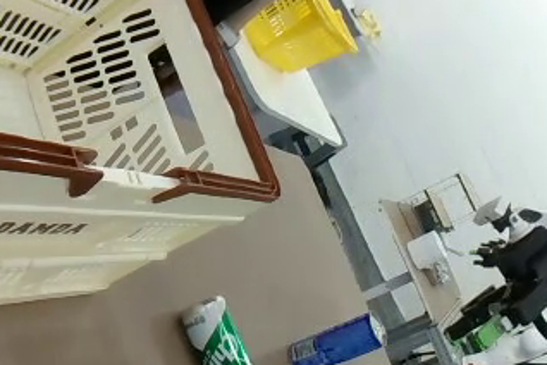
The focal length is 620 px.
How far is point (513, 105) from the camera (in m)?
4.25
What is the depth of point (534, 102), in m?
4.18
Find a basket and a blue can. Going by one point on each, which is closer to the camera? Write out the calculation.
Basket: pixel (298, 31), depth ≈ 156.3 cm
Blue can: pixel (358, 336), depth ≈ 82.5 cm
Comparison: 82.5 < 156.3
Closer: blue can
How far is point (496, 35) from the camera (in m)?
4.24
